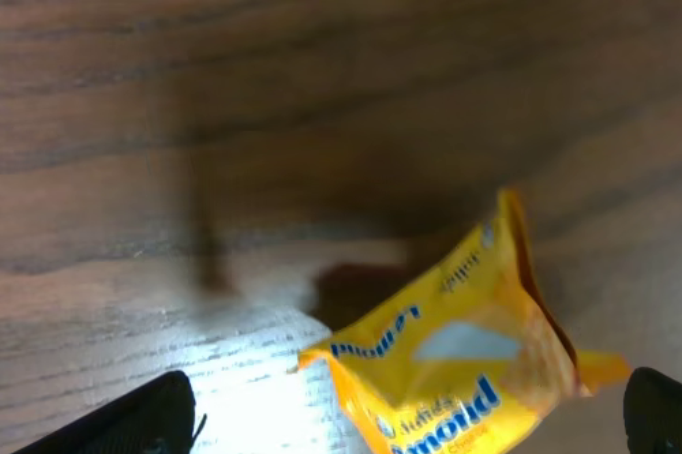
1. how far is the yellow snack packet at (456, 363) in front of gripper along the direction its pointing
About 0.010m along the axis.
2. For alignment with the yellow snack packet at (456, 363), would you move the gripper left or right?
Easy: right.
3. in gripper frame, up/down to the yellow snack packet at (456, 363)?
Move 0.004m up.
